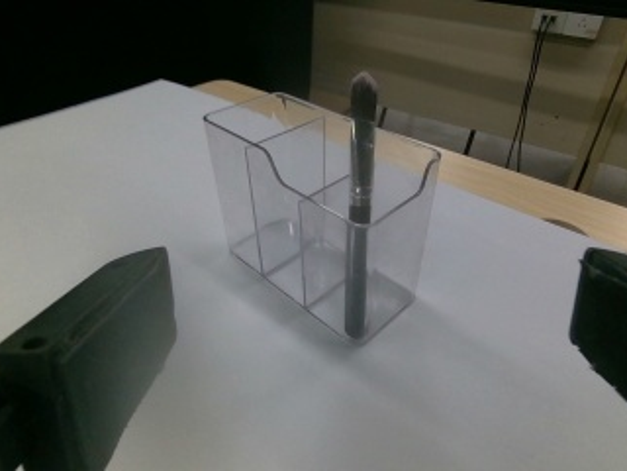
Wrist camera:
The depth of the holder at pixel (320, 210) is two hundred one millimetres.
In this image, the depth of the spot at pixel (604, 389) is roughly two hundred eleven millimetres.
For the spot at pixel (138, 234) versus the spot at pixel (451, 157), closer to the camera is the spot at pixel (138, 234).
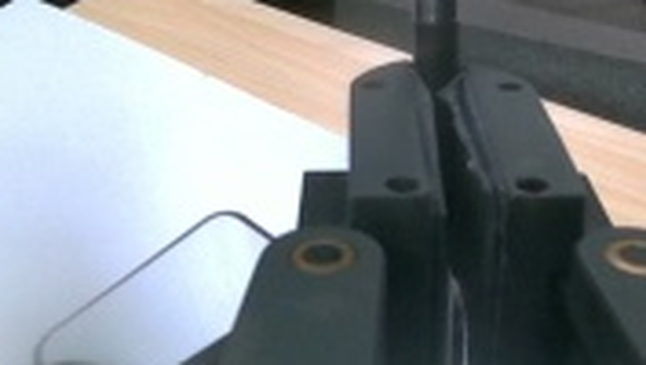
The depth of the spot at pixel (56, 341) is three hundred twenty-five millimetres.
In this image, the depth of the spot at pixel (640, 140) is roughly three hundred ninety-one millimetres.
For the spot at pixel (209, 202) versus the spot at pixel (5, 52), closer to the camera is the spot at pixel (209, 202).
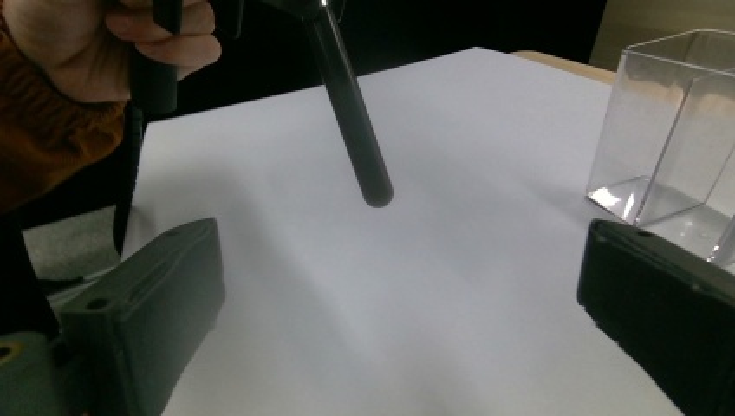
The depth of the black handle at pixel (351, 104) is one hundred thirty-four millimetres.
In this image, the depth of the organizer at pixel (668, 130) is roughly one hundred ninety-four millimetres.
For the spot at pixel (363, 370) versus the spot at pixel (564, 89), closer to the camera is the spot at pixel (363, 370).
